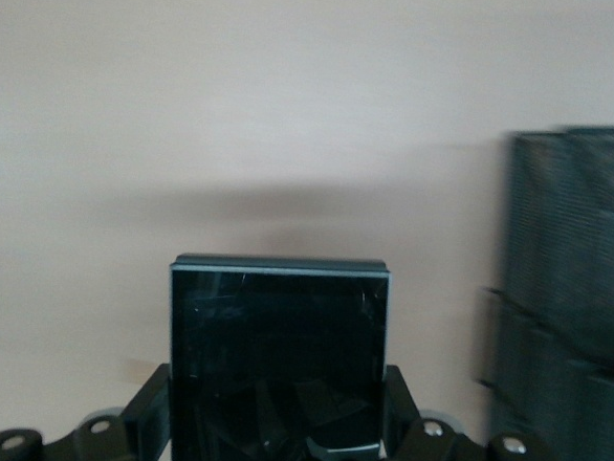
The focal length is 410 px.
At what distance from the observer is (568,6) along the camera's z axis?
1.052 ft

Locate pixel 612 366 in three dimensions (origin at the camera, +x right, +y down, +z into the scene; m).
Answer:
(0.171, 0.076, 0.224)

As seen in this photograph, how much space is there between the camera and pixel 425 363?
36.9 centimetres

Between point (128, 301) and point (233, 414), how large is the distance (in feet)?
0.80

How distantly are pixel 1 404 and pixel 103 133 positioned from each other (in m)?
0.26

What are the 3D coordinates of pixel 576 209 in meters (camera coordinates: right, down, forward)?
(0.164, -0.013, 0.244)

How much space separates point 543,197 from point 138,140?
306 millimetres

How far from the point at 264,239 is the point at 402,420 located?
240mm

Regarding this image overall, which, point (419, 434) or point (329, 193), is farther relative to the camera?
point (329, 193)

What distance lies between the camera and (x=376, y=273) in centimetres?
13.4

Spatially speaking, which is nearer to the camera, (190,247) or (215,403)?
(215,403)

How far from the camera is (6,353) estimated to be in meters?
0.35

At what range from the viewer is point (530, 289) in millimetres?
287

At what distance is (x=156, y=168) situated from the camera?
330 millimetres

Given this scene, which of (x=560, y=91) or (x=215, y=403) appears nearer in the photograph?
(x=215, y=403)

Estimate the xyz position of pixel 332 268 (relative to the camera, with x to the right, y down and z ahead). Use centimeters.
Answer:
(0.9, 1.3, 13.5)

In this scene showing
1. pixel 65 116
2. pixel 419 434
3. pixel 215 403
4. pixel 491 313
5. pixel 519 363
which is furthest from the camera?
pixel 491 313

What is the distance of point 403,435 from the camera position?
0.381 ft

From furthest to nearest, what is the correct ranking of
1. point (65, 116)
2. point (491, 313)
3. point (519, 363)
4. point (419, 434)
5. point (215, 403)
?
1. point (491, 313)
2. point (65, 116)
3. point (519, 363)
4. point (215, 403)
5. point (419, 434)

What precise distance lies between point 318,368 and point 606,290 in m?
0.19

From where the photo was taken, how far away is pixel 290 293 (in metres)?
0.14

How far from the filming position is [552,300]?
262mm

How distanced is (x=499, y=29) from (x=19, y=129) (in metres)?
0.39
